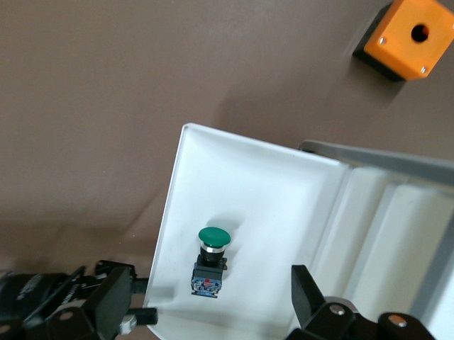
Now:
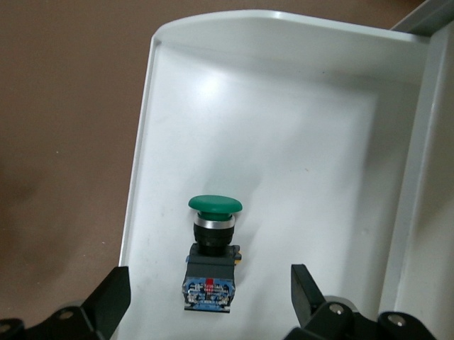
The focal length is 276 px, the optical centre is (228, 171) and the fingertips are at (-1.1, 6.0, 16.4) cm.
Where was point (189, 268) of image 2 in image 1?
[196, 272]
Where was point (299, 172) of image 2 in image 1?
[269, 217]
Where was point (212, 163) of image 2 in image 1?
[215, 207]
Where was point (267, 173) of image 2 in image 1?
[248, 217]
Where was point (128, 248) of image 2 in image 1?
[158, 253]
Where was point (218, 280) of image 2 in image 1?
[212, 280]
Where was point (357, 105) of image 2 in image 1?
[311, 180]
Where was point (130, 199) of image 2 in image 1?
[161, 225]
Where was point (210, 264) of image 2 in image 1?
[208, 271]
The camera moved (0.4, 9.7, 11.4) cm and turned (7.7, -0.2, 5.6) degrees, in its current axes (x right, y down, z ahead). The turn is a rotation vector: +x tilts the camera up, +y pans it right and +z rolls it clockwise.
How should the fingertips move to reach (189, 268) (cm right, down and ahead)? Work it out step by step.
Match in image 1: (196, 272)
Lens distortion: small
With the camera's turn undone = (196, 272) rotated by (-7.7, 0.2, -5.6) degrees = (208, 319)
Parallax in y = 319 - 268 = 51 px
Pixels from centre = 319 - 171 = 148 px
Depth = (focal length * move down - pixels from centre * move ahead) / parallax = (276 * 9.7 - 148 * 11.4) / 51 = (2677.2 - 1687.2) / 51 = 990 / 51 = 19.4 cm
Right of the camera = (x - centre x) * depth / focal length = (189 - 228) * 19.4 / 276 = -2.7 cm
Down from the camera = (y - centre y) * depth / focal length = (268 - 171) * 19.4 / 276 = 6.8 cm
Offset = (right, down, depth) - fingertips = (-2.7, 6.8, 19.4) - (-1.1, 6.0, 16.4) = (-1.6, 0.8, 3.0) cm
If I closed now, would that point be between the fingertips? no
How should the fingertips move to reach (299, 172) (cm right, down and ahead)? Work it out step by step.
Match in image 1: (269, 217)
Lens distortion: small
With the camera's turn undone = (269, 217) rotated by (-7.7, 0.2, -5.6) degrees = (278, 252)
Parallax in y = 252 - 172 = 80 px
Pixels from centre = 252 - 171 = 81 px
Depth = (focal length * move down - pixels from centre * move ahead) / parallax = (276 * 9.7 - 81 * 11.4) / 80 = (2677.2 - 923.4) / 80 = 1753.8 / 80 = 21.9 cm
Right of the camera = (x - centre x) * depth / focal length = (299 - 228) * 21.9 / 276 = 5.6 cm
Down from the camera = (y - centre y) * depth / focal length = (172 - 171) * 21.9 / 276 = 0.1 cm
Offset = (right, down, depth) - fingertips = (5.6, 0.1, 21.9) - (-1.1, 6.0, 16.4) = (6.7, -5.9, 5.5) cm
If I closed now, would that point be between the fingertips? no
